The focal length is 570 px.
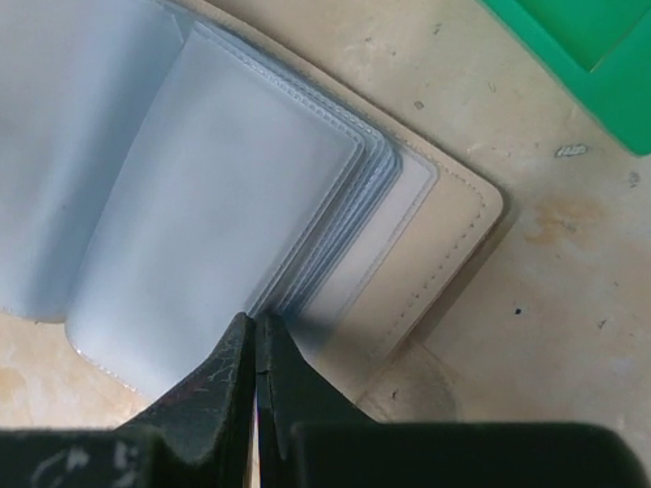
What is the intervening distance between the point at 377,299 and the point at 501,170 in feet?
0.136

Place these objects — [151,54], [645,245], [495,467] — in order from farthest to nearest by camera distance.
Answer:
[151,54] > [645,245] > [495,467]

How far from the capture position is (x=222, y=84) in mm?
140

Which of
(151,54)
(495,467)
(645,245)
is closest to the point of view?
(495,467)

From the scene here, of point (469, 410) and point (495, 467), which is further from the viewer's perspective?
point (469, 410)

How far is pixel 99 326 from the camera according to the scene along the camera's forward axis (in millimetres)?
158

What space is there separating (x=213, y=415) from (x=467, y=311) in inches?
2.93

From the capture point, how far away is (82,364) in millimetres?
197

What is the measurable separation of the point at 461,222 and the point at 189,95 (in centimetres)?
7.4

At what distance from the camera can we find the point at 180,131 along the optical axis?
5.65 inches

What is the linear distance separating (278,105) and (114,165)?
0.049 m

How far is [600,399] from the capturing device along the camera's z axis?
12.6cm

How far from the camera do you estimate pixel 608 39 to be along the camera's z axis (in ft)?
0.285

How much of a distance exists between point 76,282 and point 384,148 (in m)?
0.096

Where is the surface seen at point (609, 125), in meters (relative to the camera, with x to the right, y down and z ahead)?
(0.045, -0.019, 0.093)

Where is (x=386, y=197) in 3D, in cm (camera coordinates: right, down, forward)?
(1.4, -1.1, 13.6)

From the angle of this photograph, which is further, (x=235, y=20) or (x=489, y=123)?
(x=235, y=20)

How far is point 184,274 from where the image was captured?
0.150m

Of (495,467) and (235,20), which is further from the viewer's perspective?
(235,20)

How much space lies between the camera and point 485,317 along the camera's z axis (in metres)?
0.134

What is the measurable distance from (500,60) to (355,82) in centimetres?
3.4

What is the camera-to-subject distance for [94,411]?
0.643ft

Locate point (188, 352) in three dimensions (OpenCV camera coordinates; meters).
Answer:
(-0.038, 0.030, 0.155)
